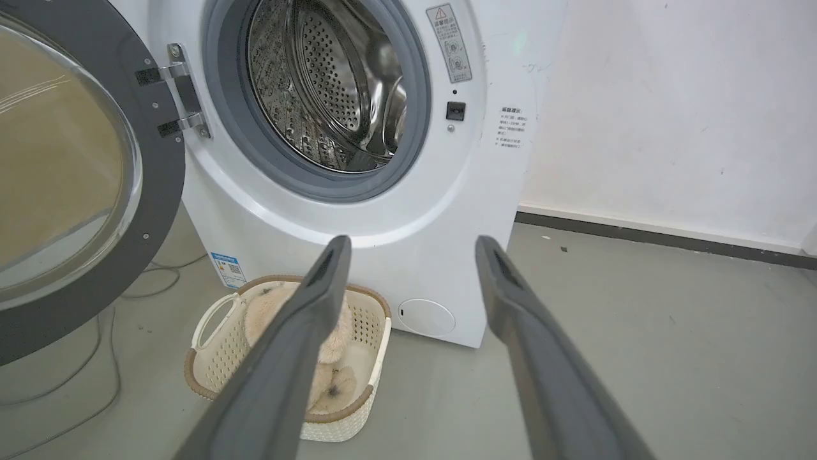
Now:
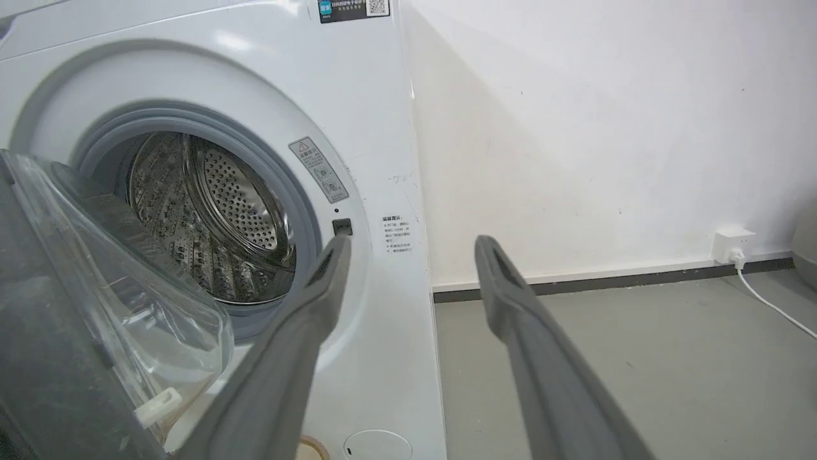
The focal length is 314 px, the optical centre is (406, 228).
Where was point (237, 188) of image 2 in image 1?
[331, 60]
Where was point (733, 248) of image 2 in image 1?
out of view
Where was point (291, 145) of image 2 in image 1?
[428, 11]
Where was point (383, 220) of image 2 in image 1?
[502, 110]
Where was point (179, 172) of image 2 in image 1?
[280, 31]
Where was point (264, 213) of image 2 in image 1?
[353, 92]
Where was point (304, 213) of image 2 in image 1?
[421, 88]
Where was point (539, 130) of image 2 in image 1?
[669, 55]
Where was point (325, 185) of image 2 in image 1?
[451, 62]
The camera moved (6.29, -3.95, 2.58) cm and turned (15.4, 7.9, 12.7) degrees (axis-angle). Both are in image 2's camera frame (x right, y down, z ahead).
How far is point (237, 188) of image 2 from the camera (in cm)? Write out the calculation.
Match in image 1: (331, 60)
Lens distortion: small
Corrected for the turn = (331, 60) rotated by (-15.4, -7.9, -12.7) degrees = (268, 175)
Disparity in x = 268 - 237 = 31 px
Pixels from centre = 268 - 406 = -138 px
Depth = (focal length · move right - pixels from centre · move ahead) / disparity = (314 · 6.29 - (-138) · 2.58) / 31 = (1975.06 - (-356.04)) / 31 = 2331.1 / 31 = 75.2 cm
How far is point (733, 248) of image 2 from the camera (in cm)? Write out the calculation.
Match in image 1: out of view, so can't triangulate
Depth ≈ 87.3 cm
